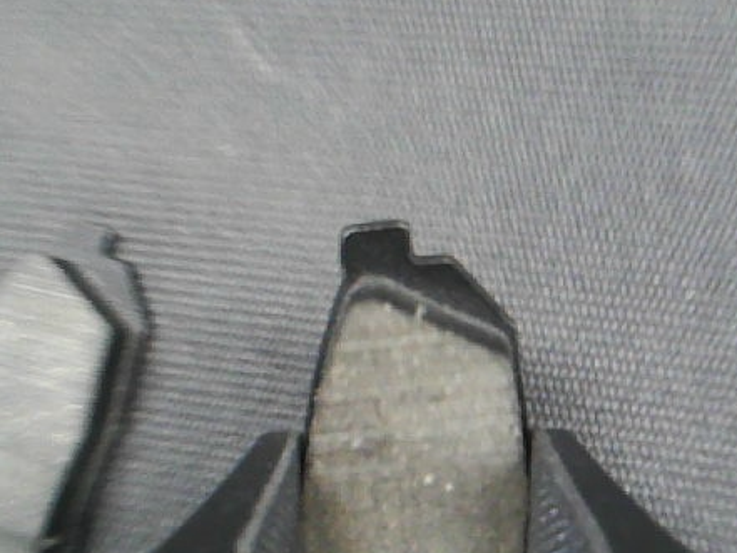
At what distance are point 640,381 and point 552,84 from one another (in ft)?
0.194

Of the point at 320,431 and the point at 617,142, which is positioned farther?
the point at 617,142

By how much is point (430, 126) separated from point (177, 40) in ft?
0.189

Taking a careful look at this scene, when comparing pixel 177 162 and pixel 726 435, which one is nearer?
pixel 726 435

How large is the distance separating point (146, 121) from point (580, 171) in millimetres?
90

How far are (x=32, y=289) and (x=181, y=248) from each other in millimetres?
29

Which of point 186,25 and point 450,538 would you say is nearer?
point 450,538

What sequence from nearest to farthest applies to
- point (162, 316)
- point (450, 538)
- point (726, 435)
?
point (450, 538) < point (726, 435) < point (162, 316)

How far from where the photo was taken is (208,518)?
0.302 ft

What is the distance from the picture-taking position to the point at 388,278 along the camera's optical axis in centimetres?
11.8

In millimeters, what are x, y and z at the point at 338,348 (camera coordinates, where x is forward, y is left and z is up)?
(117, 4, -10)

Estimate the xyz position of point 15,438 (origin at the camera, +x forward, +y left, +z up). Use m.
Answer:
(0.160, 0.066, -0.031)

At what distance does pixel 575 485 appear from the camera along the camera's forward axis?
97 millimetres

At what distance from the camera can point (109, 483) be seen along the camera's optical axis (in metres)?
0.168

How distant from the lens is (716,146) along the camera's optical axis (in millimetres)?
150

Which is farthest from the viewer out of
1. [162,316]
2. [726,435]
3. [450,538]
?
[162,316]

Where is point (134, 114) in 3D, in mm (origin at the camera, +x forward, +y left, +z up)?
(177, 49, 34)

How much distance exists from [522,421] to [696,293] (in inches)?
2.03

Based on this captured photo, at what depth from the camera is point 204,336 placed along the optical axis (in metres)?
0.167

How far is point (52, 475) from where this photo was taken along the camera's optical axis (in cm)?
15.8

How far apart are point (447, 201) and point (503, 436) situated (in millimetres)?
59

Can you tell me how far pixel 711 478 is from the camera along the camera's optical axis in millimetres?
143

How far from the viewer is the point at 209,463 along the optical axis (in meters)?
0.164
